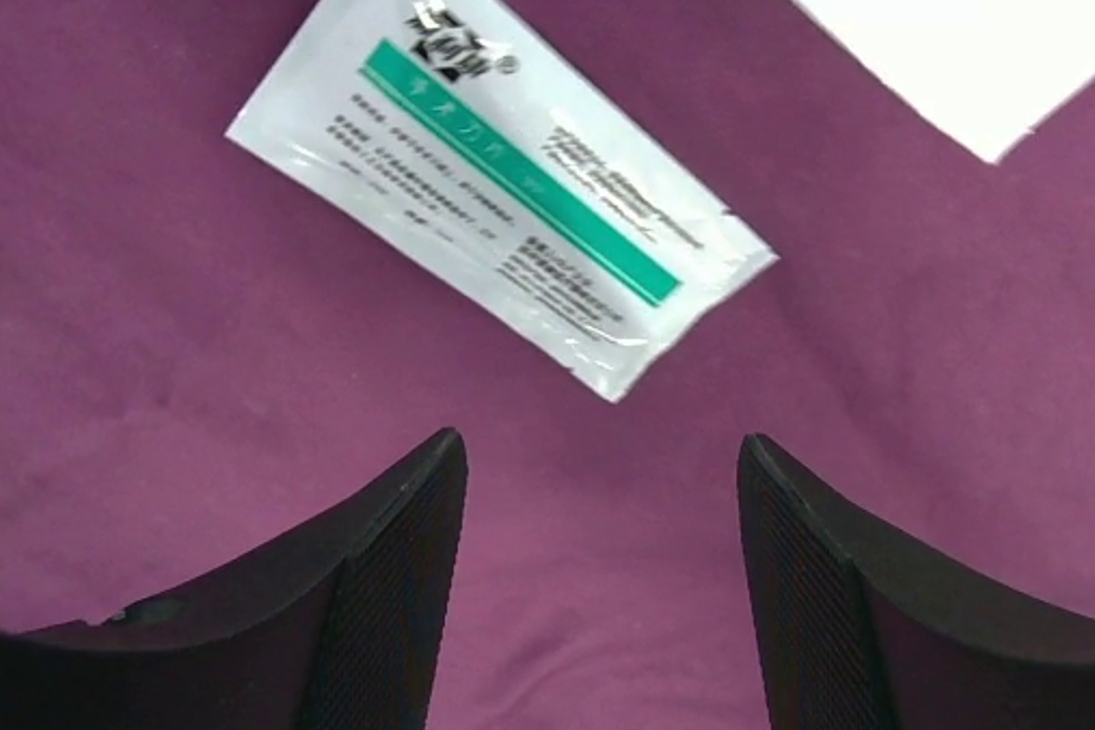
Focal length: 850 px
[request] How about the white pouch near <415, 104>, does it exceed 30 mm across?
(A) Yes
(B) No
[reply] (A) Yes
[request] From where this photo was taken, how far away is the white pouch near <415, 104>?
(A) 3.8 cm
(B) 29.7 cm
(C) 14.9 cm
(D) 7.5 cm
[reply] (C) 14.9 cm
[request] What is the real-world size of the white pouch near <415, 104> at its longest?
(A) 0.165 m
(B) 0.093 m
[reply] (B) 0.093 m
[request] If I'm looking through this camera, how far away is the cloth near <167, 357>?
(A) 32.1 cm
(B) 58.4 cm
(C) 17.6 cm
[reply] (C) 17.6 cm
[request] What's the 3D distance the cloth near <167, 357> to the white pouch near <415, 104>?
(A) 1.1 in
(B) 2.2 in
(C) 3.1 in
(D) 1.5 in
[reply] (C) 3.1 in
